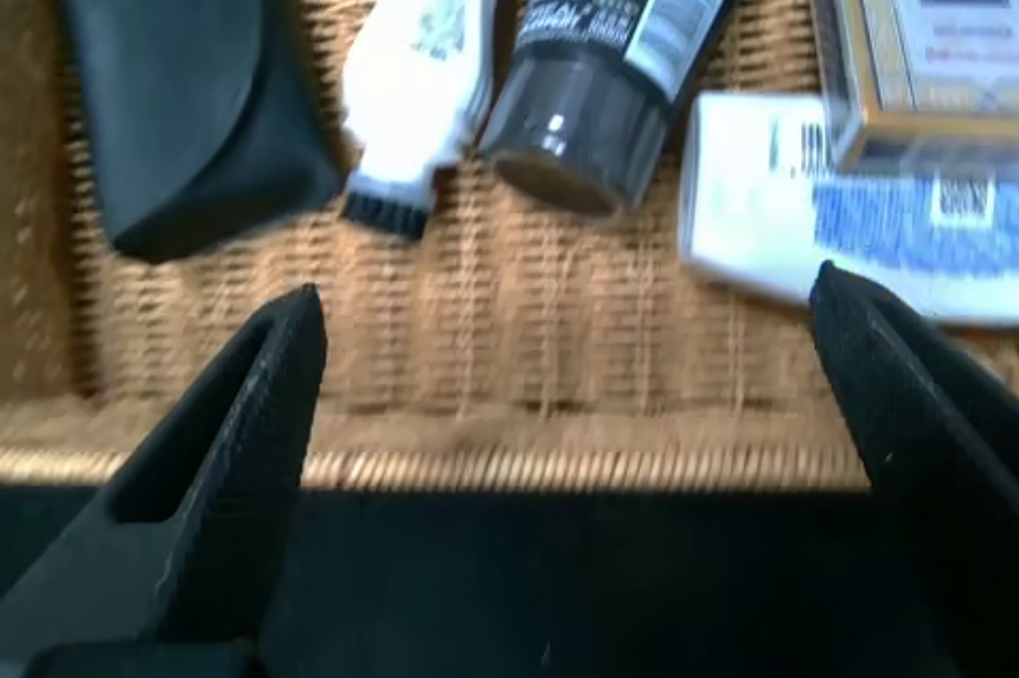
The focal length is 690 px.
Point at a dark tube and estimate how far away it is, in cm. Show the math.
Pixel: (612, 58)
Edges: (527, 8), (688, 88)
Apparent size = √((688 - 527)² + (88 - 8)²) = 180 px
Actual size ≈ 5.0 cm
Depth = focal length × actual size / apparent size = 690 × 5.0 / 180 = 19.2 cm
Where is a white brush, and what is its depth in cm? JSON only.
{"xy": [418, 69], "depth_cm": 20.6}
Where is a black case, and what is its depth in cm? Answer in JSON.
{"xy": [173, 88], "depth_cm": 20.2}
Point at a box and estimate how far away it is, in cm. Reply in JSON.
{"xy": [962, 37], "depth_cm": 16.5}
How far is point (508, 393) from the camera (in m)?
0.229
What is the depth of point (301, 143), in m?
0.215
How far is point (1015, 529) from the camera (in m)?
0.074
